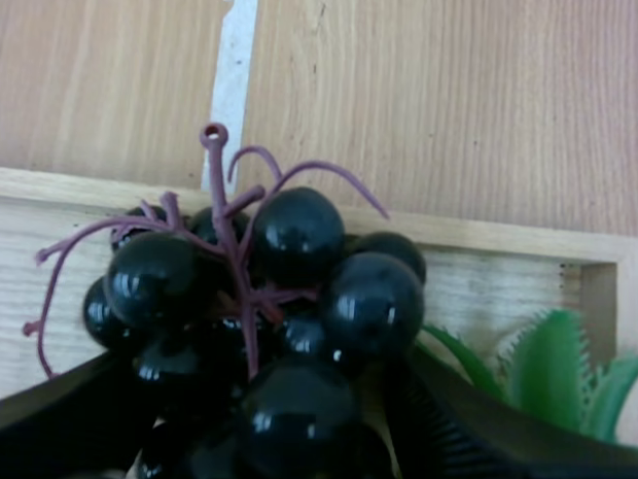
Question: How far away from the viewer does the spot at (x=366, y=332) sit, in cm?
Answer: 7.8 cm.

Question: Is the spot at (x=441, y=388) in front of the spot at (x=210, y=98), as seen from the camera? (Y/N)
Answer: Y.

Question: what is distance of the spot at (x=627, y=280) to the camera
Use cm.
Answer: 11.2 cm.

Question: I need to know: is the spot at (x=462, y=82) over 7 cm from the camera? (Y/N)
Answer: Y.

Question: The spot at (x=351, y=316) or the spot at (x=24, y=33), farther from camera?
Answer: The spot at (x=24, y=33).

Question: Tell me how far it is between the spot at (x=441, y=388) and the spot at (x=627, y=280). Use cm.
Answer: 7.2 cm.

